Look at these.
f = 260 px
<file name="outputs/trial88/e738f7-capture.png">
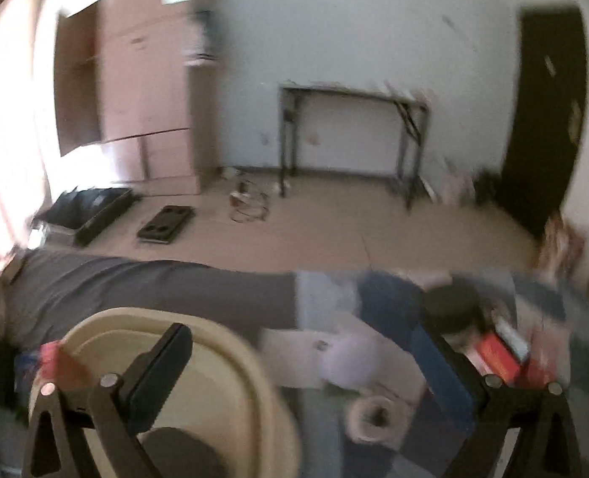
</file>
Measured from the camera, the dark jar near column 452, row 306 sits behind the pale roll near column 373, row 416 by 0.06 meters.
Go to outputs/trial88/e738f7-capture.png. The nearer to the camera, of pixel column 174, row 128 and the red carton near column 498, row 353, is the red carton near column 498, row 353.
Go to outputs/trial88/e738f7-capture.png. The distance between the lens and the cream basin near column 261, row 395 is 0.19 meters.
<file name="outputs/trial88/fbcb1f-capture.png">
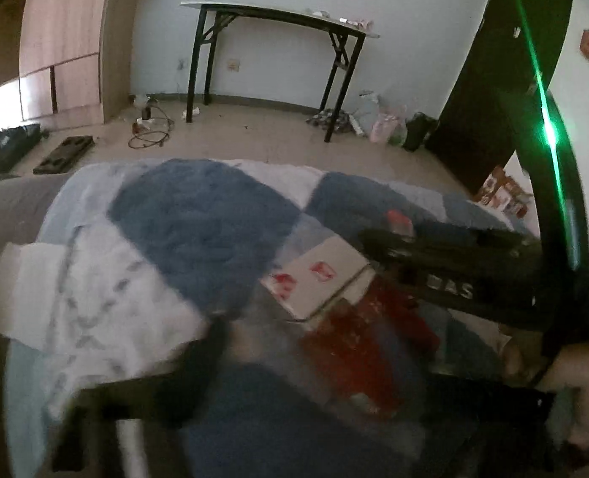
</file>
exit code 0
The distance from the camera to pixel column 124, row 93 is 1.39 meters.
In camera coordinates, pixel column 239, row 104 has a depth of 1.79 meters.
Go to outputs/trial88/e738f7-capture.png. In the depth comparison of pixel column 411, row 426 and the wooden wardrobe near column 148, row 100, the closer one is pixel column 411, row 426.
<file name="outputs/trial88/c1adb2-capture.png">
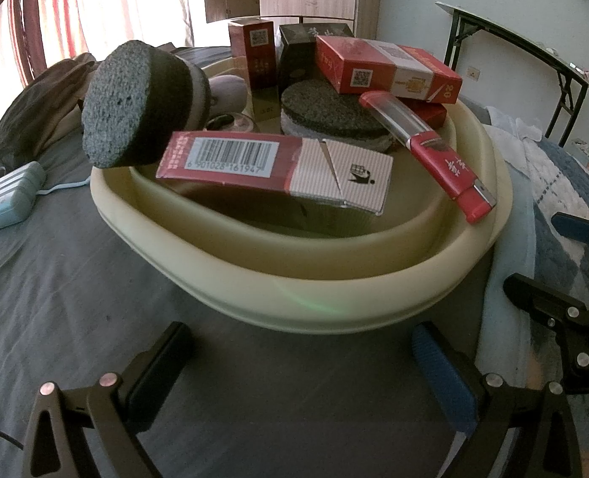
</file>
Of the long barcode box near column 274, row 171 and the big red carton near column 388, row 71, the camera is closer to the long barcode box.
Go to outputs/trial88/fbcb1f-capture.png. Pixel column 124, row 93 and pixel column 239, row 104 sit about 0.93 meters from each other.
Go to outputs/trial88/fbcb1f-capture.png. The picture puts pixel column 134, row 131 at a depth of 1.21 meters.
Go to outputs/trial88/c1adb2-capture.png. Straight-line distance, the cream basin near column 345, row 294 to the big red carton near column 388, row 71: 0.12 meters.
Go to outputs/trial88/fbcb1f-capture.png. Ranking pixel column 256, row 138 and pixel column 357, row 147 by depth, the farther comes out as pixel column 357, row 147.
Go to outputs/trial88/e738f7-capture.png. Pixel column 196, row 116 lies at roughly 1.58 meters from the camera.
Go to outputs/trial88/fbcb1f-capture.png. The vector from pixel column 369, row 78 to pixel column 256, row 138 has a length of 1.09 meters.
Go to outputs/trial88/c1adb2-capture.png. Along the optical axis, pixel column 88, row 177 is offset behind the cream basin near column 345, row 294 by 0.13 meters.
